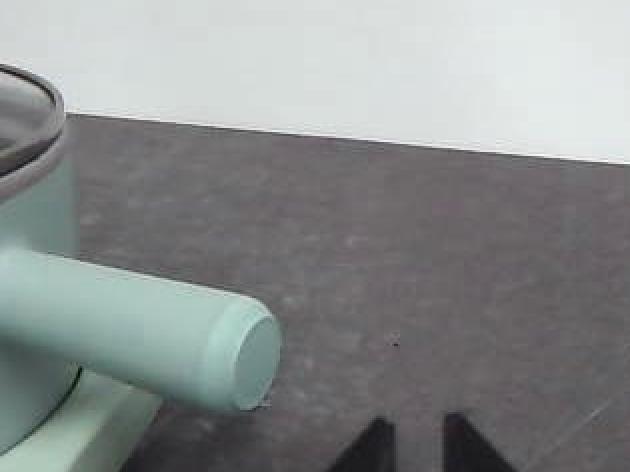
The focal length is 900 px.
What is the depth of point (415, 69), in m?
0.733
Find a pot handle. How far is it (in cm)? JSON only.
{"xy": [123, 323], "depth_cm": 23.5}
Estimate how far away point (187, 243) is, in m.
0.552
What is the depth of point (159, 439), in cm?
37.6
